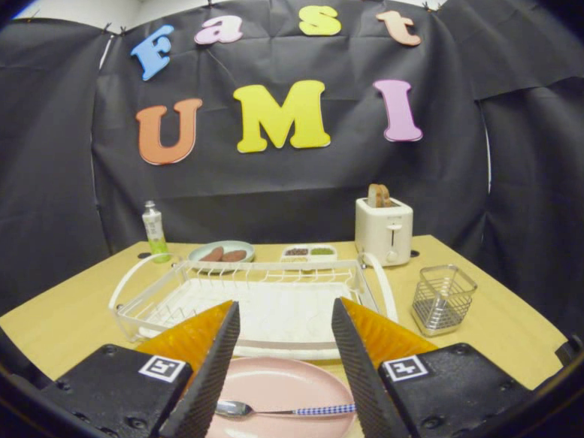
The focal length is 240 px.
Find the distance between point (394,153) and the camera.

845 millimetres

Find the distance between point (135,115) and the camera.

814 millimetres

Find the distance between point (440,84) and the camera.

742 millimetres

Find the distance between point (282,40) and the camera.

752 millimetres

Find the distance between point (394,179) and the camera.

869 millimetres

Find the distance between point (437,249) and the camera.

656 millimetres

